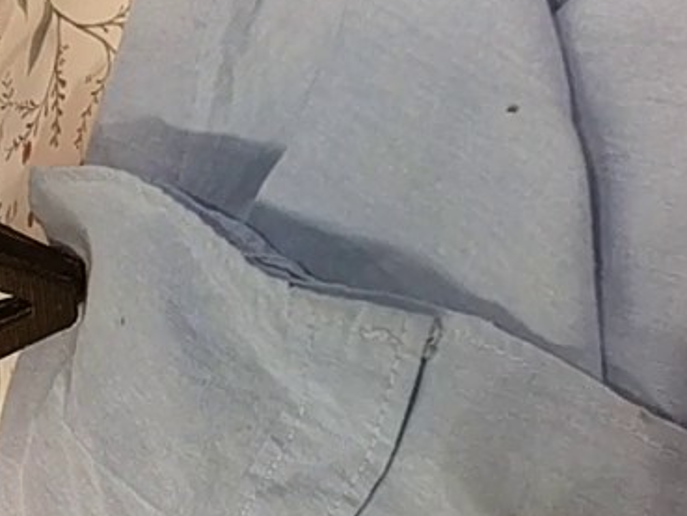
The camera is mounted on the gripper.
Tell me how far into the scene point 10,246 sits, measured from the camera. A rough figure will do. 20cm
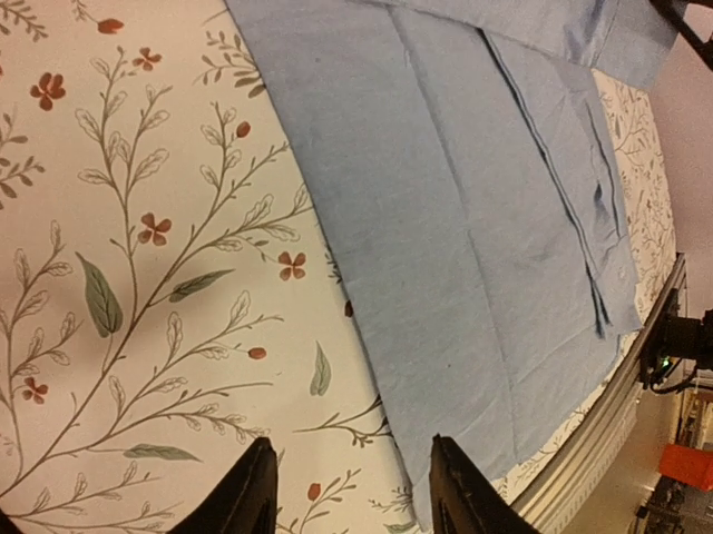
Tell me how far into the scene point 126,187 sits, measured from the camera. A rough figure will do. 13cm
